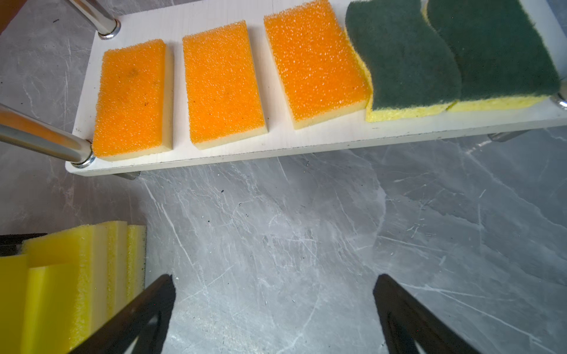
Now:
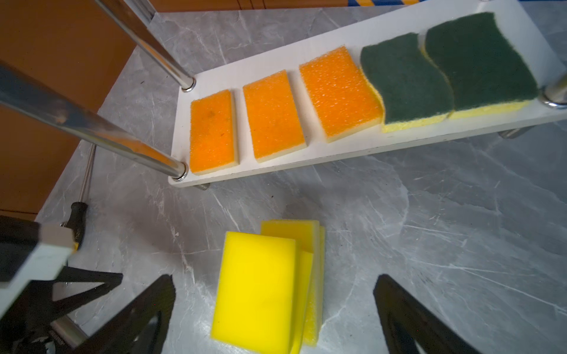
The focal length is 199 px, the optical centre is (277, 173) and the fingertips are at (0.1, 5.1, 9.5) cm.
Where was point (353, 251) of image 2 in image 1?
[316, 265]
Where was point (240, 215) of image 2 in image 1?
[179, 213]
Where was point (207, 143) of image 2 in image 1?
[122, 115]
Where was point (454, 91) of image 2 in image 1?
[462, 73]
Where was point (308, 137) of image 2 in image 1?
[270, 119]
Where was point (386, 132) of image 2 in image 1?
[372, 121]
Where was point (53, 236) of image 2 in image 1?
out of view
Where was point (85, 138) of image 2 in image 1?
out of view
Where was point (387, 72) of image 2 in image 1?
[380, 40]
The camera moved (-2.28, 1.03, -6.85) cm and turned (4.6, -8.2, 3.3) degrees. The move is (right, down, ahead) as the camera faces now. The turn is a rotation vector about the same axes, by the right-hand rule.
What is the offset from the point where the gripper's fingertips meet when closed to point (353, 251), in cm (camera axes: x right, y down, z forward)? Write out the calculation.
Match in image 1: (316, 265)
Lens distortion: small
Corrected for the turn = (316, 265) rotated by (-4.6, 8.2, -3.3) degrees = (355, 286)
Parallax in y = 286 - 251 = 35 px
Pixels from centre = 286 - 173 = 113 px
Depth = (focal length * move down - pixels from centre * move ahead) / parallax = (199 * 1.03 - 113 * (-6.85)) / 35 = (204.97 - (-774.05)) / 35 = 979.02 / 35 = 28.0 cm
Right of the camera ≈ 10.6 cm
Down from the camera ≈ 10.2 cm
From the fingertips = (right, down, depth) - fingertips = (10.6, 10.2, 28.0) - (0.1, 5.1, 9.5) = (10.5, 5.1, 18.5) cm
Would closing now pinch that exact spot? no
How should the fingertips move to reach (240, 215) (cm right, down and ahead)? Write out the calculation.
Match in image 1: (179, 213)
Lens distortion: small
Corrected for the turn = (179, 213) rotated by (-4.6, 8.2, -3.3) degrees = (213, 232)
Parallax in x = 213 - 240 = -27 px
Pixels from centre = 213 - 277 = -64 px
Depth = (focal length * move right - pixels from centre * move ahead) / parallax = (199 * (-2.28) - (-64) * (-6.85)) / (-27) = (-453.72 - 438.4) / (-27) = -892.12 / (-27) = 33.0 cm
Right of the camera ≈ -6.1 cm
Down from the camera ≈ 6.5 cm
From the fingertips = (right, down, depth) - fingertips = (-6.1, 6.5, 33.0) - (0.1, 5.1, 9.5) = (-6.2, 1.4, 23.5) cm
Would closing now pinch that exact spot? no
